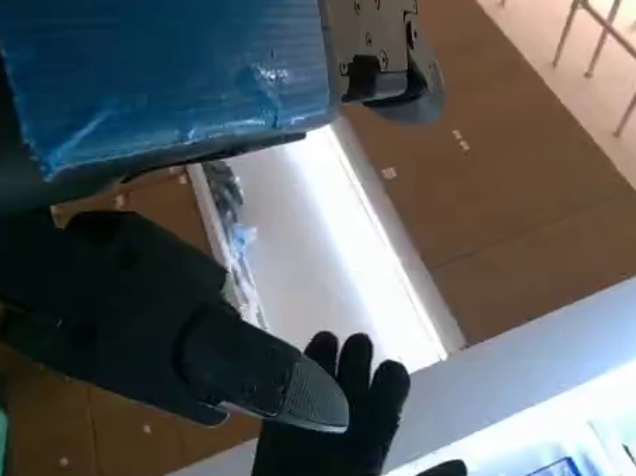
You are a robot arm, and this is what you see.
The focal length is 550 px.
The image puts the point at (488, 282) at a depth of 161 centimeters.
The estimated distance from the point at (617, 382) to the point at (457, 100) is 130 centimeters.
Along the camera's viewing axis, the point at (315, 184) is 222 centimeters out.
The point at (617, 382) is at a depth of 92 centimeters.
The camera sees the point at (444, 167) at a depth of 184 centimeters.
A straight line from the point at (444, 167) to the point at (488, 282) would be 44 centimeters long.
